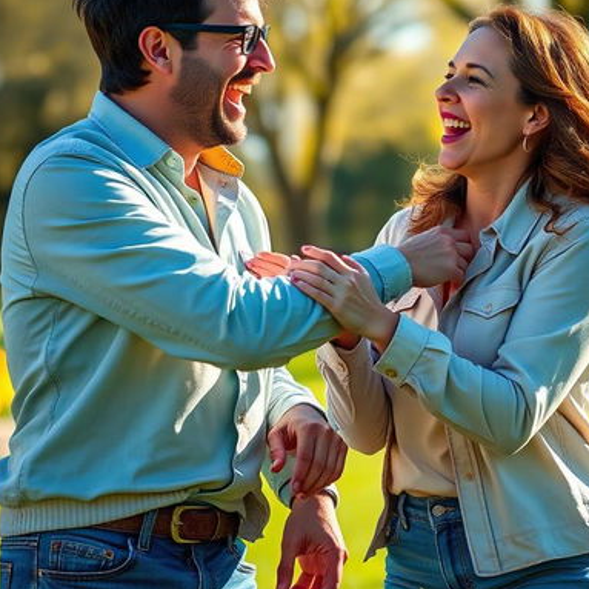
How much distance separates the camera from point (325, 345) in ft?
12.8

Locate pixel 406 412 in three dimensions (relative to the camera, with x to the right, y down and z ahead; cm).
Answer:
(28, 30, 390)

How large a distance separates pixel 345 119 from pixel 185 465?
1421 inches

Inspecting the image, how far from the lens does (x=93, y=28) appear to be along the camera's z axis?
3797 mm

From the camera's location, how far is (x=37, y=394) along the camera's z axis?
3561mm

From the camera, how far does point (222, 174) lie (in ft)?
13.4

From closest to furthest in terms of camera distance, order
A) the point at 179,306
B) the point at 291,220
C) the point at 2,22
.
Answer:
the point at 179,306, the point at 2,22, the point at 291,220

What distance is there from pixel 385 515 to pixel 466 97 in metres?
1.06

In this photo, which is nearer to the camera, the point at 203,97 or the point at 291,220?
the point at 203,97

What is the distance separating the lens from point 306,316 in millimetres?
3479

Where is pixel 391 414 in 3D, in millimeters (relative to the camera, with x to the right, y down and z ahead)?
(246, 304, 3967)

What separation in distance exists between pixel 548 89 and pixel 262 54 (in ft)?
2.34

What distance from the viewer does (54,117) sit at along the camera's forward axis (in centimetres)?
4249

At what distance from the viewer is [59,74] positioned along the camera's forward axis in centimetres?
4161

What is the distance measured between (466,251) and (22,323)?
110 centimetres

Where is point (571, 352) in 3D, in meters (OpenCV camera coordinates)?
(0.63, 0.13, 3.55)

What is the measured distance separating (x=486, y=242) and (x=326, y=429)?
2.04 feet

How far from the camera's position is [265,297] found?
11.4ft

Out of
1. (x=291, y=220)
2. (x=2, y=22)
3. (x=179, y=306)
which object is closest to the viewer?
(x=179, y=306)

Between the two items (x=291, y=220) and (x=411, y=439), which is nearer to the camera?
(x=411, y=439)

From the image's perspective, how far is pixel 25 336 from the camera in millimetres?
3557

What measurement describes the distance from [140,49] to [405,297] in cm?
96

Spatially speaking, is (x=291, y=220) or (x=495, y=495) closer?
(x=495, y=495)
